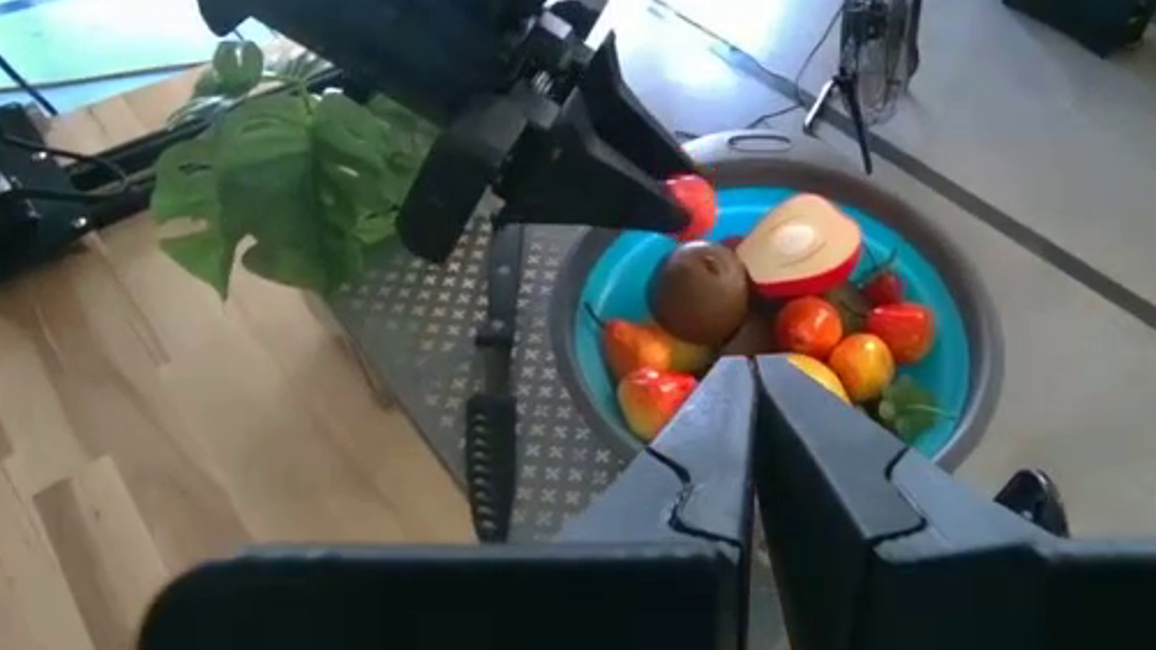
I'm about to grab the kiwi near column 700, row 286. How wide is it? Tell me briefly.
Maybe 47mm.
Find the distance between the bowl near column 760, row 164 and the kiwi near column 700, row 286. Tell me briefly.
Best guess: 87mm.
